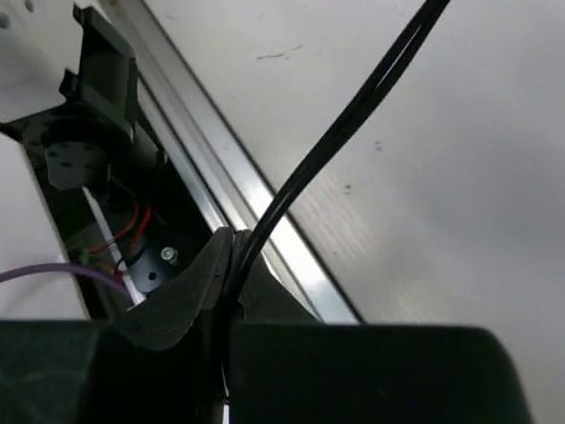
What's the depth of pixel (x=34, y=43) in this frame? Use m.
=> Approx. 0.214 m
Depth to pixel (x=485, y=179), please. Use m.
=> Approx. 0.342 m
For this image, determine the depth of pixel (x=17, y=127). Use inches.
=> Approx. 9.9 in
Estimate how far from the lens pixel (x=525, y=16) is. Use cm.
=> Approx. 38.1 cm
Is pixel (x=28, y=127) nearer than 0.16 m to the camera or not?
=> No
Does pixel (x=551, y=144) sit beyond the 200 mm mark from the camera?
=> Yes
